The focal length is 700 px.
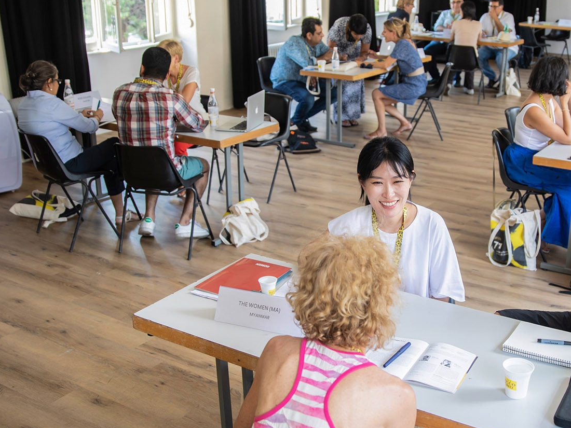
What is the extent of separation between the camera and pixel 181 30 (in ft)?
26.3

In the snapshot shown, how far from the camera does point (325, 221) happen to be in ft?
16.3

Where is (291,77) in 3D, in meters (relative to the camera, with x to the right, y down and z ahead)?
(0.07, -1.40, 7.24)

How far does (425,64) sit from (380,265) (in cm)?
832

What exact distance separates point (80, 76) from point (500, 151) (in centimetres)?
409

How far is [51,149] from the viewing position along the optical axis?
4.43 metres

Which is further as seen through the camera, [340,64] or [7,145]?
[340,64]

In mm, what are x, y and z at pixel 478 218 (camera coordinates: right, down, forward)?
(1396, 30, 4991)

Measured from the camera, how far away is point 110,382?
3140mm

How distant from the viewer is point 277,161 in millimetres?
5441

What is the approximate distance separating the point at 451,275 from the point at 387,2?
1038cm

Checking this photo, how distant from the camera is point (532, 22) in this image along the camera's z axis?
36.4 ft

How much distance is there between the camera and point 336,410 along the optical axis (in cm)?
144

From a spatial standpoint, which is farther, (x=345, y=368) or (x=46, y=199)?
(x=46, y=199)

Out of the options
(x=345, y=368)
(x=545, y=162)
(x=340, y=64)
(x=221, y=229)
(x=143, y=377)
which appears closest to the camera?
(x=345, y=368)

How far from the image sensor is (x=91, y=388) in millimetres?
3093

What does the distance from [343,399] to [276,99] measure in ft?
13.7

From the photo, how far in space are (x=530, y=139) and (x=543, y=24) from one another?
7409 mm

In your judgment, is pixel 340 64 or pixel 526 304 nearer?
pixel 526 304

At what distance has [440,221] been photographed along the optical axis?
2.44m

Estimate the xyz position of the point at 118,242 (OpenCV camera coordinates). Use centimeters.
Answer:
(-111, 19, 475)

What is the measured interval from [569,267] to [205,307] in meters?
2.66

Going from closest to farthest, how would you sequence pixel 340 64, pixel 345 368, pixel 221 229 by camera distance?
pixel 345 368 < pixel 221 229 < pixel 340 64
